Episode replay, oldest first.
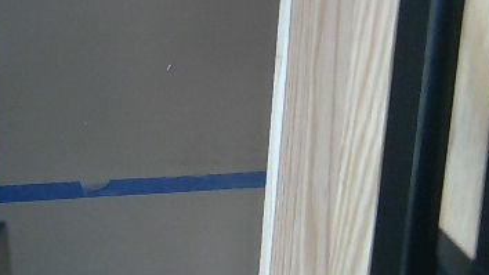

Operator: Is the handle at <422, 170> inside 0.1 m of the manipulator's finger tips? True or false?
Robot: true
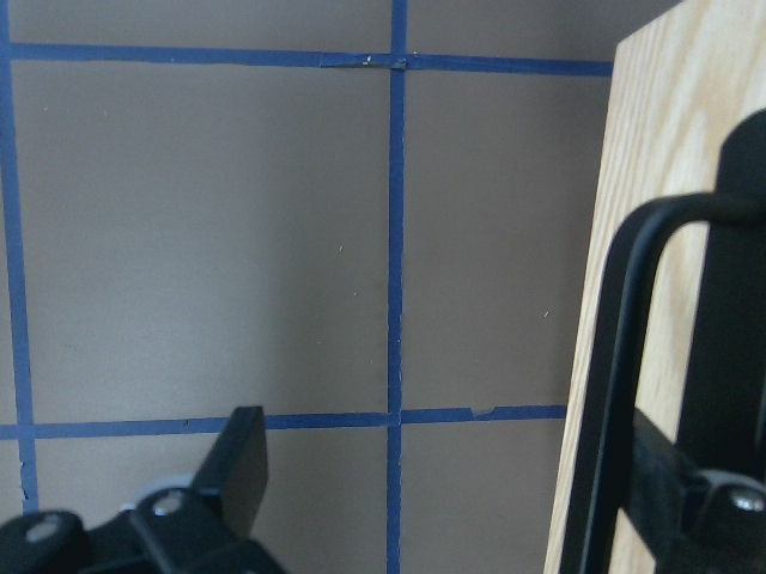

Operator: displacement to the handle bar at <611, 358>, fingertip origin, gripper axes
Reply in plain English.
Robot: 0.037 m right, 0.029 m up and 0.030 m back, gripper frame.
